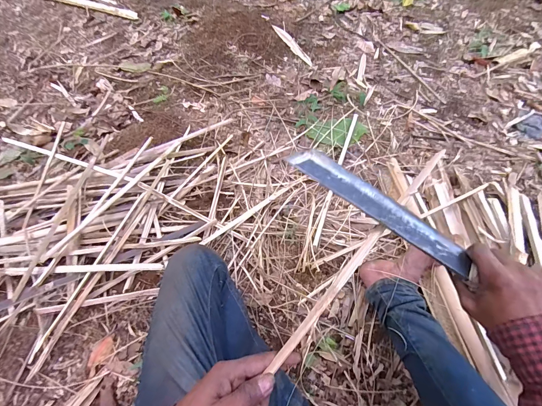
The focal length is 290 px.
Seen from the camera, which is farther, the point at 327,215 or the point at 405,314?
the point at 327,215

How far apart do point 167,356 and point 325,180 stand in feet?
1.228

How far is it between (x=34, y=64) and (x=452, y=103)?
5.133 feet

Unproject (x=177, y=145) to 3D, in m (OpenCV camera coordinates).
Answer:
(-0.256, -0.156, 0.781)

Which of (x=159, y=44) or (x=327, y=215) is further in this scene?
(x=159, y=44)

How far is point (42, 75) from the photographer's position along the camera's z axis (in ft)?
3.534

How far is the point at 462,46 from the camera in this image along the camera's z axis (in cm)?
114.8

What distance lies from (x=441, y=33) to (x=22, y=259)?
1.628 m

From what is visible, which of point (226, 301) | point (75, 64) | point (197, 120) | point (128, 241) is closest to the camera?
point (226, 301)

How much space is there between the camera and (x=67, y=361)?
58.0 centimetres

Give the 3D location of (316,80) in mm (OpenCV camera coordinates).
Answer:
(164, -442, 1025)

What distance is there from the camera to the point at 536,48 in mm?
1145

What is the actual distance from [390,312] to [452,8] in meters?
1.473

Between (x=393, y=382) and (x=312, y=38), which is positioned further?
(x=312, y=38)

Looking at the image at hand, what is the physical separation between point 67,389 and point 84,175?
1.511 feet

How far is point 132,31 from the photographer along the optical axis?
1230 millimetres

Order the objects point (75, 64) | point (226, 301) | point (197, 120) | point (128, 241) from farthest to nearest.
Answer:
1. point (75, 64)
2. point (197, 120)
3. point (128, 241)
4. point (226, 301)

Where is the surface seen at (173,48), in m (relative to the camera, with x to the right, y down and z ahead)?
(-0.398, -0.635, 1.160)

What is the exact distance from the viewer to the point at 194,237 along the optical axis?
680 millimetres

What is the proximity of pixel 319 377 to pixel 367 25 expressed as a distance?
4.399 feet

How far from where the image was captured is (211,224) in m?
0.697

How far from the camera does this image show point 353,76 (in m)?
1.055

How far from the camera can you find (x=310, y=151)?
1.227 feet
